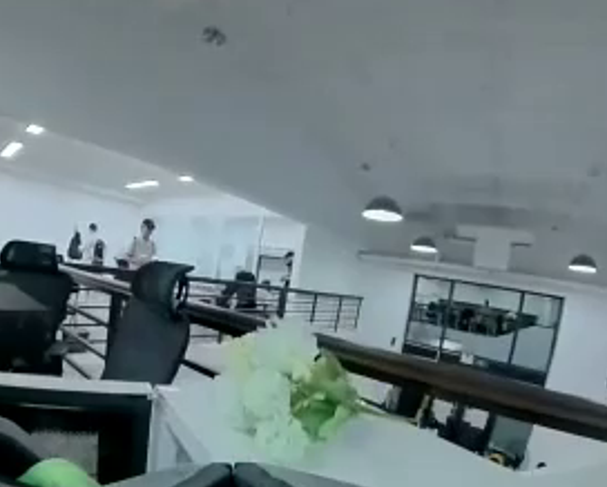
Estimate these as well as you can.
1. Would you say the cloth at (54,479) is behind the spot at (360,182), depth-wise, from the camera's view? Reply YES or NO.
NO.
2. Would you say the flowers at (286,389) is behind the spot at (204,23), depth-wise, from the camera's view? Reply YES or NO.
NO.
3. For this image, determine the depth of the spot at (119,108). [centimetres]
Roughly 288.8 centimetres.
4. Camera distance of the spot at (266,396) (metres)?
Roughly 0.265 metres.
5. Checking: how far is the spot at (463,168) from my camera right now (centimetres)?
Roughly 501.7 centimetres.
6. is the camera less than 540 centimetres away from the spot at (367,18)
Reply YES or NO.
YES.
